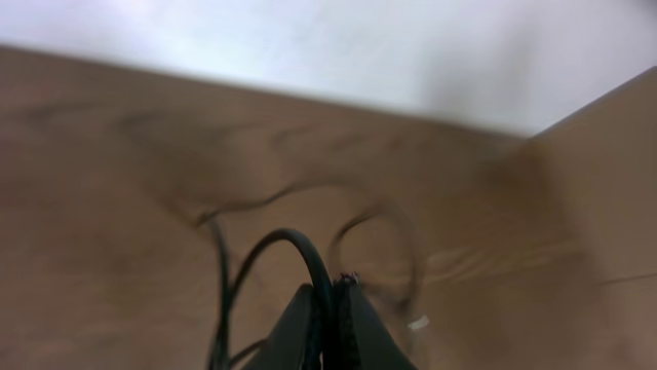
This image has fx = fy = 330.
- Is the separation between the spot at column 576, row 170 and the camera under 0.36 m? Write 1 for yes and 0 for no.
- 0
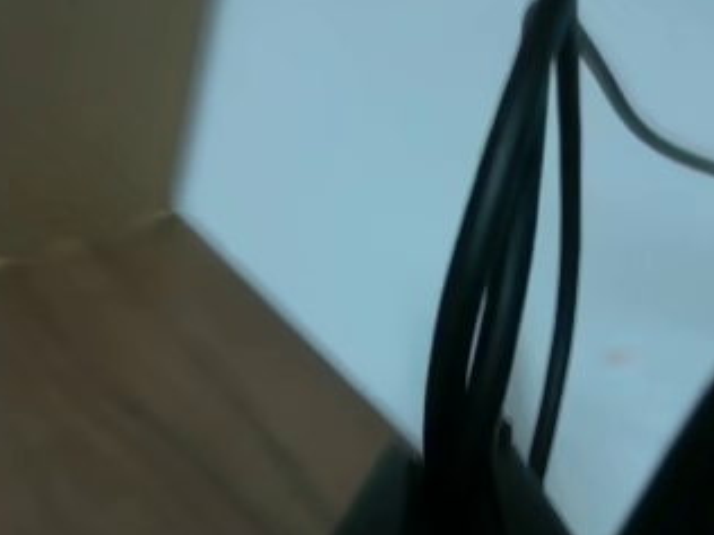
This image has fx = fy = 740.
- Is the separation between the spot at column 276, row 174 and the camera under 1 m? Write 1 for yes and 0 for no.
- 1
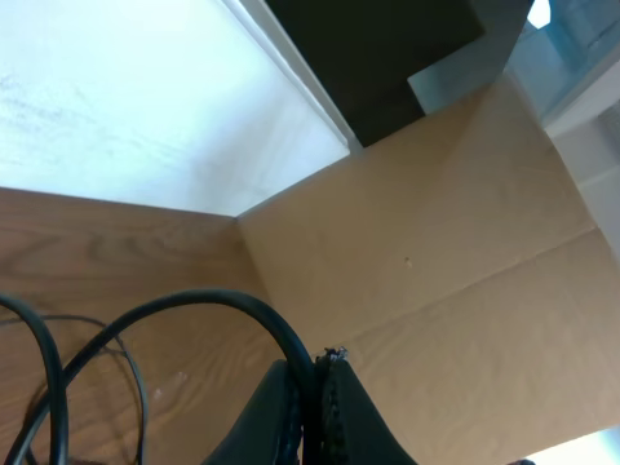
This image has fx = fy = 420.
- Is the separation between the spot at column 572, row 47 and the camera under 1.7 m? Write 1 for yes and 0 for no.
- 0
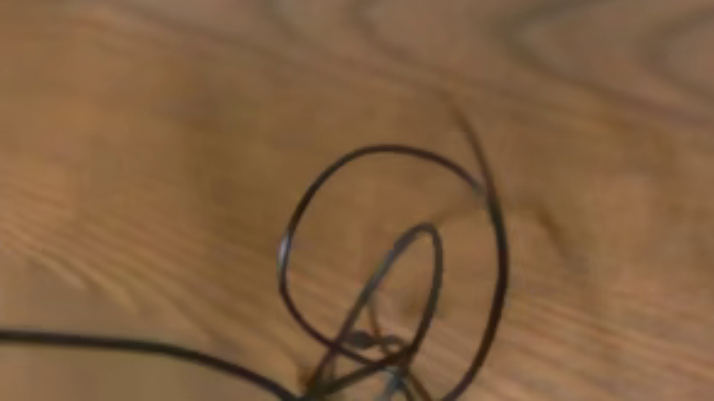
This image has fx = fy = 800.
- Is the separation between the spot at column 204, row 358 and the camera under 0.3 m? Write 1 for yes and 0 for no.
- 0
